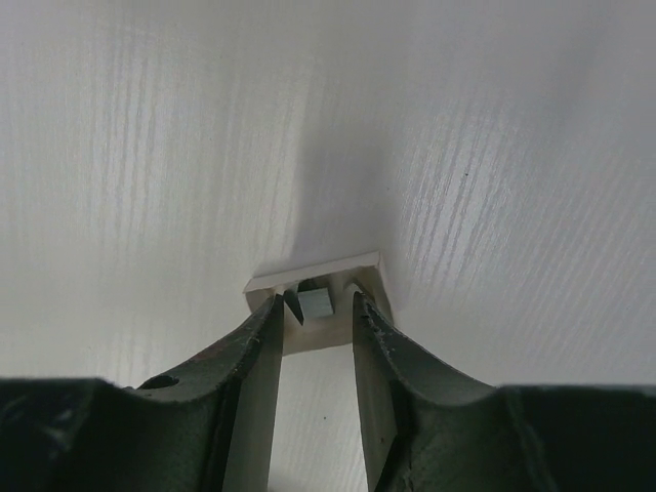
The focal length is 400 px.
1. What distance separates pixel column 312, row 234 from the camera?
approximately 0.150 meters
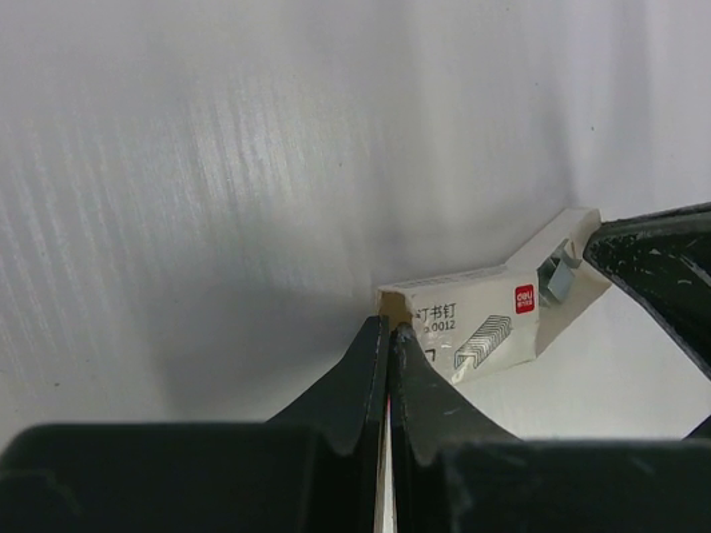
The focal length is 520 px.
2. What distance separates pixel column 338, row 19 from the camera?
approximately 0.133 meters
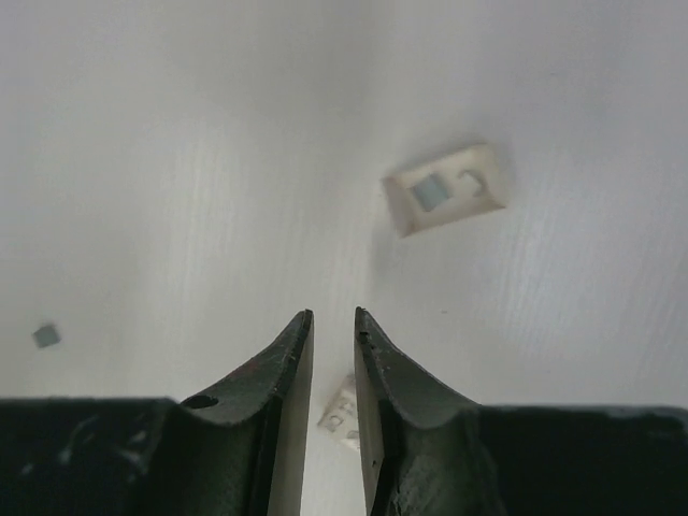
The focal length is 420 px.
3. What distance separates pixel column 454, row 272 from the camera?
approximately 0.214 meters
